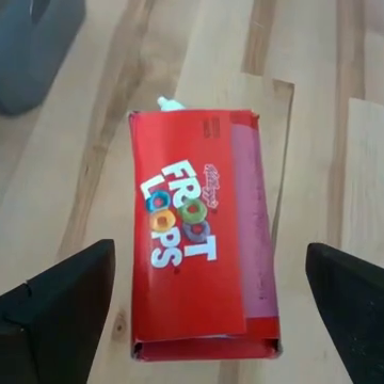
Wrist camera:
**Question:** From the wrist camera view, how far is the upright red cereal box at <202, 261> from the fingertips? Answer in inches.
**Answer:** Approximately 0.9 inches.

